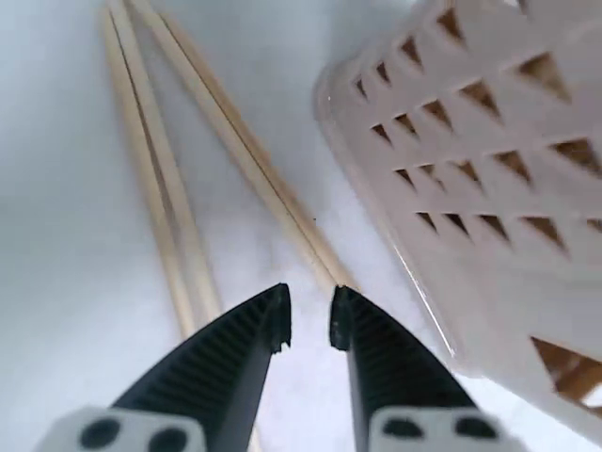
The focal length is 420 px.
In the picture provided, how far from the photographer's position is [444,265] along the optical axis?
6.10 inches

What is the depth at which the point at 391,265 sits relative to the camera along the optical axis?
0.584 ft

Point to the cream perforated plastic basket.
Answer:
(470,169)

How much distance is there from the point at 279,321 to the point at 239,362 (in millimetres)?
27

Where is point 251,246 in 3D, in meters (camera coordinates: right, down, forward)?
(-0.022, 0.008, 0.162)

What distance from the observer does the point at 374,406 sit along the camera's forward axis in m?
0.082

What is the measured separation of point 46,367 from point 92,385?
0.053 ft

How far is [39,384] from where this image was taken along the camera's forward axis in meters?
0.143

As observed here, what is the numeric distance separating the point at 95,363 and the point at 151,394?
0.078 metres

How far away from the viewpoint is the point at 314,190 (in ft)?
0.546

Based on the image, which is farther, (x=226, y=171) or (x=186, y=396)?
(x=226, y=171)

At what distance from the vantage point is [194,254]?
0.155m

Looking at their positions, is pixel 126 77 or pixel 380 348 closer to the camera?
pixel 380 348

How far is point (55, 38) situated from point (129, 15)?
2.5 cm

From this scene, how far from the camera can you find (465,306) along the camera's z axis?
15.6 cm

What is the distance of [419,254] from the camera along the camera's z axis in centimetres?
16.9

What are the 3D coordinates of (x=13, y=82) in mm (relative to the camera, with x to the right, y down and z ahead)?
(-96, -46, 137)
